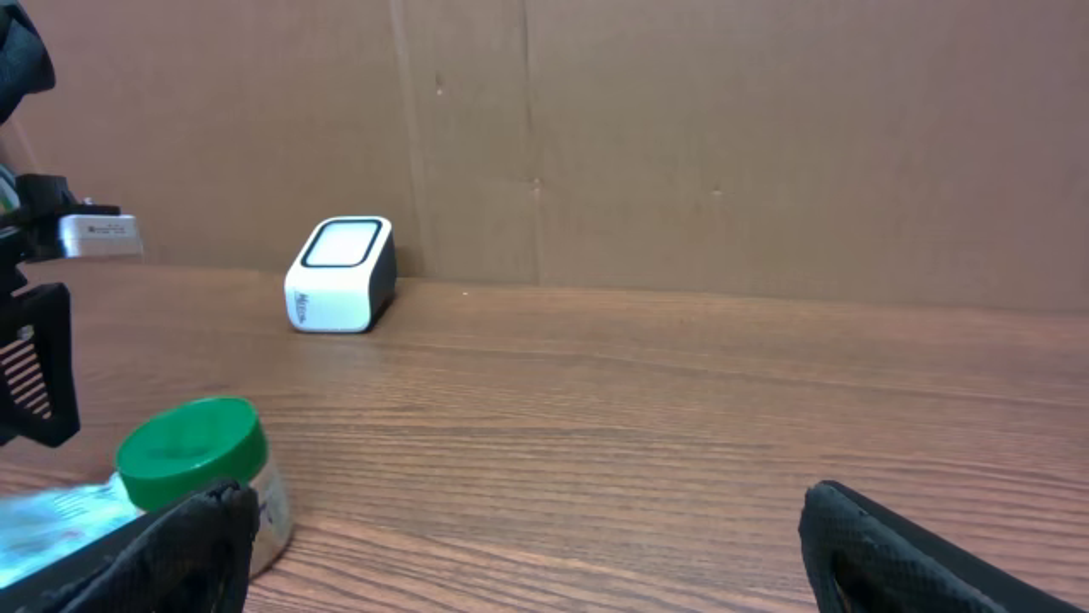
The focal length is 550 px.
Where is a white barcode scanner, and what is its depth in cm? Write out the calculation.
Pixel: (342, 274)
Endpoints: (288, 274), (395, 274)
Span in pixels = 395 - 288 = 107 px
Actual span ≈ 10.9 cm
Depth = focal length × actual span / span in pixels = 550 × 10.9 / 107 = 56.0 cm
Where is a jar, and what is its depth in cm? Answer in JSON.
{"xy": [198, 443], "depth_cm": 27.9}
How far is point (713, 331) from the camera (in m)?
0.538
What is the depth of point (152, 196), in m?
0.780
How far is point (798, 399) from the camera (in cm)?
43.0
